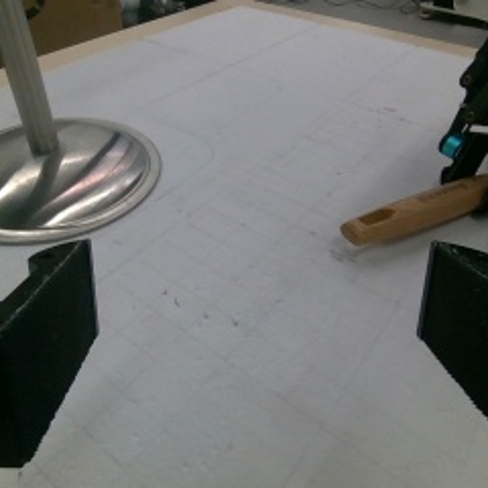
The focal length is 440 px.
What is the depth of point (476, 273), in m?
0.083
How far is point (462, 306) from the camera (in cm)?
8.7
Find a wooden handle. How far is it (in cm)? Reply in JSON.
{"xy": [448, 202], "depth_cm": 26.0}
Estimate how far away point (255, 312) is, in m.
0.216
